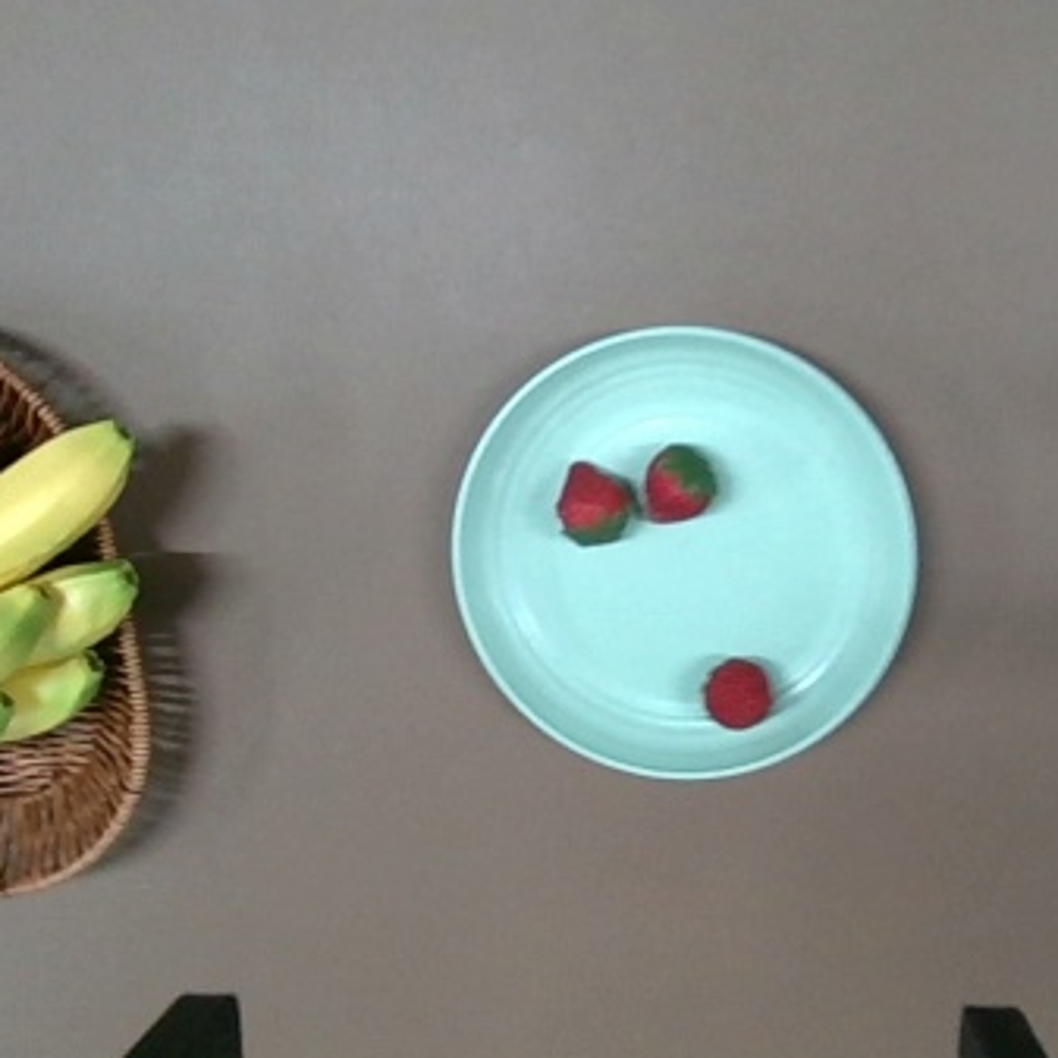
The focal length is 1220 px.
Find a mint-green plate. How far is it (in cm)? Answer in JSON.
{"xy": [601, 642], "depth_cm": 55.7}
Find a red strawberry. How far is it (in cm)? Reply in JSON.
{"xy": [594, 507], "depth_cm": 51.5}
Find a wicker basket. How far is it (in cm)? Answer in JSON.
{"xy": [36, 808], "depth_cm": 60.6}
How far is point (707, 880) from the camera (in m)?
0.59
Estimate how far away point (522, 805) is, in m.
0.59
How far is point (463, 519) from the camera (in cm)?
52.7
